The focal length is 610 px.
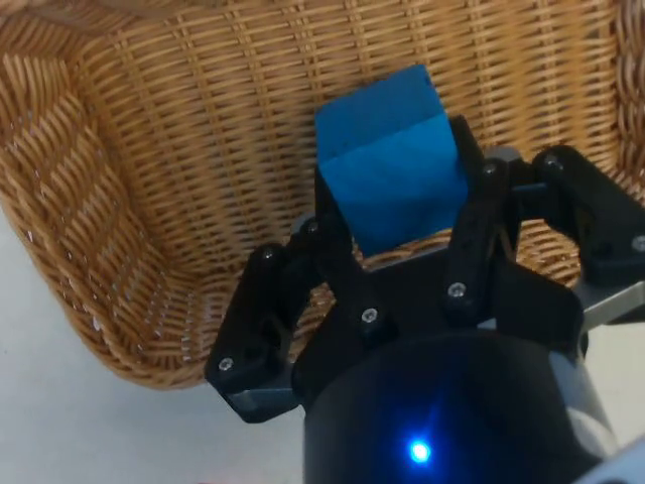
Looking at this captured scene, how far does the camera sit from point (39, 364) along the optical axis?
377 millimetres

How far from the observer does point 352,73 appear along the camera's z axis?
0.28 metres

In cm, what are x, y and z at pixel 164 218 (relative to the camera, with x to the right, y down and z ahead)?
(-8.1, -1.8, 31.2)

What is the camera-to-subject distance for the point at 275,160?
0.30 metres

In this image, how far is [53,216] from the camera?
0.856 ft

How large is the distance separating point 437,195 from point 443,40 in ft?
0.34

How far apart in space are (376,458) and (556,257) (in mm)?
227

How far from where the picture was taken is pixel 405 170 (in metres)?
0.20

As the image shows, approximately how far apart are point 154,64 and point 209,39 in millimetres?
27

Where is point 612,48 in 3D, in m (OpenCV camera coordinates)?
(0.128, -0.090, 0.274)

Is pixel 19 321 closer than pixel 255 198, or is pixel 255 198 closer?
pixel 255 198

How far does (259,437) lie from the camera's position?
0.42 meters

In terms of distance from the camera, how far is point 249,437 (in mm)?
419

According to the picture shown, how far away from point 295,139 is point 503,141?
9.9 cm

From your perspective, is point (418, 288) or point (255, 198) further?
point (255, 198)

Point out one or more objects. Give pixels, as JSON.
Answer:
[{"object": "cube", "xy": [393, 162]}]

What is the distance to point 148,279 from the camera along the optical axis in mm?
314

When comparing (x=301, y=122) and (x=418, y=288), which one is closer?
(x=418, y=288)
